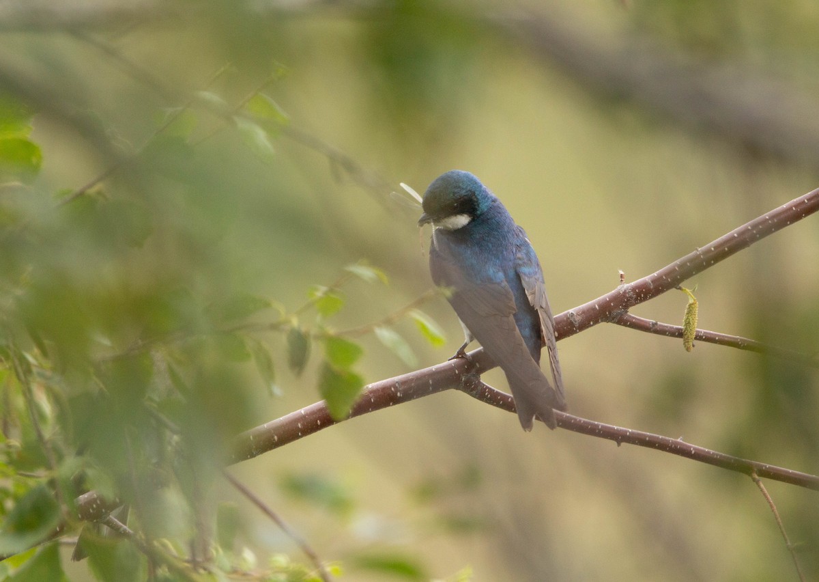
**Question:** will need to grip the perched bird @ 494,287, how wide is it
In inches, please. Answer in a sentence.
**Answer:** My estimate is 1.8 inches.

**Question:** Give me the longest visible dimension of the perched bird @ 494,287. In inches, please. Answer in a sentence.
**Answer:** I'd guess 5.1 inches.

